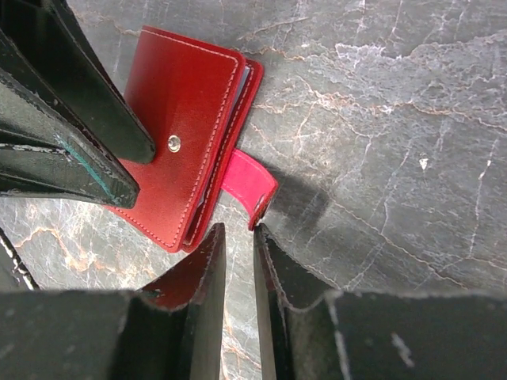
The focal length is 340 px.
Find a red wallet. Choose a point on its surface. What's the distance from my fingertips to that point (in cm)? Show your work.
Where the fingertips would meet: pixel (239, 229), depth ≈ 15.0 cm
Red wallet: pixel (194, 81), depth ≈ 16.6 cm
Ahead = object depth - fingertip depth = 16.6 - 15.0 = 1.6 cm
Right of the fingertips ≈ -2.2 cm
Down from the fingertips ≈ -7.0 cm
Straight-line distance = sqrt(ahead^2 + right^2 + down^2) = sqrt(1.6^2 + (-2.2)^2 + (-7.0)^2) = 7.5 cm
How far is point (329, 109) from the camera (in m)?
0.15
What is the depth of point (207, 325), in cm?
6.8
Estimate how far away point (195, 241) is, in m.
0.18
